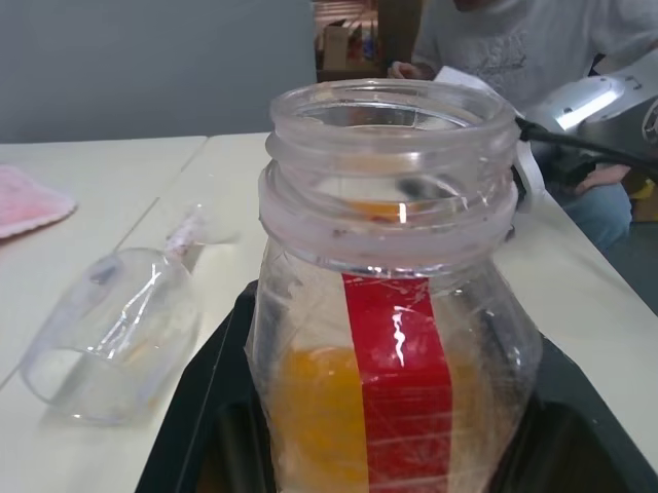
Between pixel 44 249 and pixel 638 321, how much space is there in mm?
472

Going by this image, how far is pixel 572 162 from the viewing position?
285mm

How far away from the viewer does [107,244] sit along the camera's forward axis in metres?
0.361

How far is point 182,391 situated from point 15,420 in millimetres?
220

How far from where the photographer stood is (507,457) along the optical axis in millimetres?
64

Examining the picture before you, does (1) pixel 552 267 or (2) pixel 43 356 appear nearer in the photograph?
(2) pixel 43 356

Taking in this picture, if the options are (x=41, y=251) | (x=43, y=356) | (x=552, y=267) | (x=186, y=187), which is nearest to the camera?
(x=43, y=356)

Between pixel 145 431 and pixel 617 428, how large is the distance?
20.9 centimetres

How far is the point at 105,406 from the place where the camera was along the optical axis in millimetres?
216

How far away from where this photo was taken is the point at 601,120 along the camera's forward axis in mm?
267

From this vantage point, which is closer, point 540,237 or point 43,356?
point 43,356

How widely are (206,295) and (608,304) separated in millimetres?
271

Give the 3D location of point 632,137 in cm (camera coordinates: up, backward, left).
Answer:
(7.5, -26.7, -20.2)

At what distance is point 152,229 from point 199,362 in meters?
0.343

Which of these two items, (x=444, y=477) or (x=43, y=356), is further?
(x=43, y=356)

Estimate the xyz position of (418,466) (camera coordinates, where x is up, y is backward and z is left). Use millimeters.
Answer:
(-34, -62, -14)

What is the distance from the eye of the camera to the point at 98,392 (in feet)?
0.727

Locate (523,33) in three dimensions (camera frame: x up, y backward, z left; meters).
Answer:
(0.497, -0.918, -0.444)

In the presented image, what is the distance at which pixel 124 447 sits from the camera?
0.652 feet

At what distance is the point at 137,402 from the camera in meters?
0.216

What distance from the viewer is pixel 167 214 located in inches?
15.77

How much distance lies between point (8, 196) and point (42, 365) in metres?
0.295

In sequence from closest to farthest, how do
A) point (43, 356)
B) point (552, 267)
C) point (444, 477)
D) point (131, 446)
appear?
point (444, 477), point (131, 446), point (43, 356), point (552, 267)
